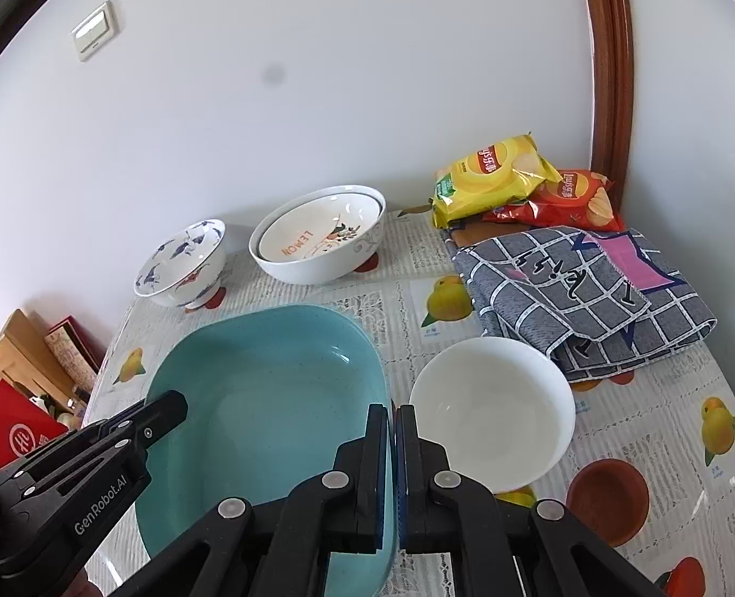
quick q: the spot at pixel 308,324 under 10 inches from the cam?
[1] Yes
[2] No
1
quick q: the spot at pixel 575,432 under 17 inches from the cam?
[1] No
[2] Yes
2
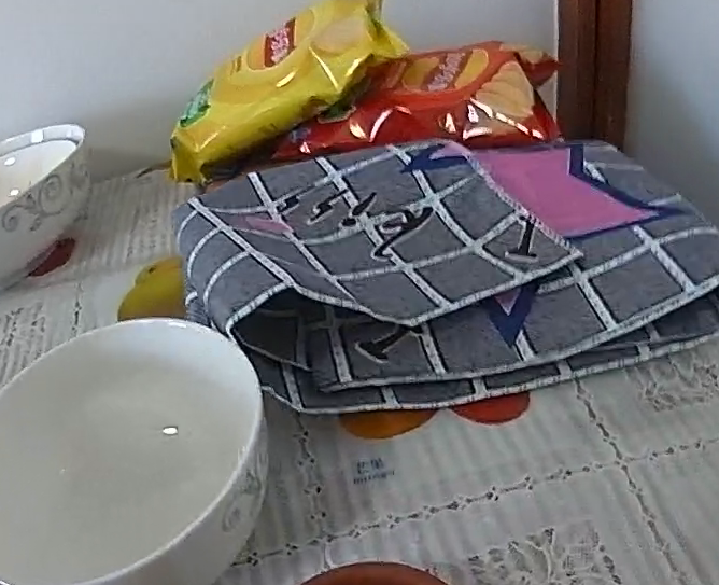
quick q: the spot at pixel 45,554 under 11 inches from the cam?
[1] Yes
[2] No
1
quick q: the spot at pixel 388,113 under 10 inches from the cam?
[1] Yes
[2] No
2
